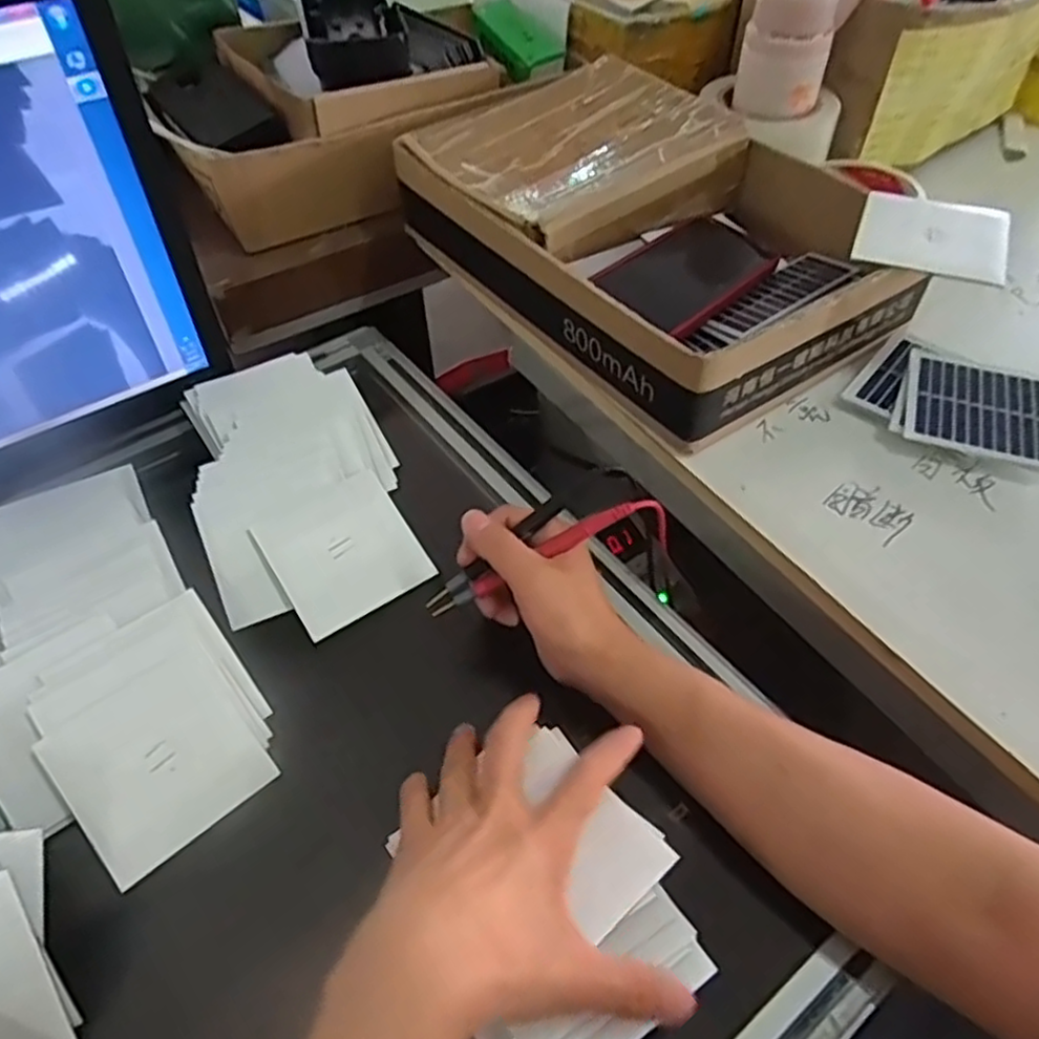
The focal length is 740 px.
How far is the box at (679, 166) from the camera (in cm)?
56.5
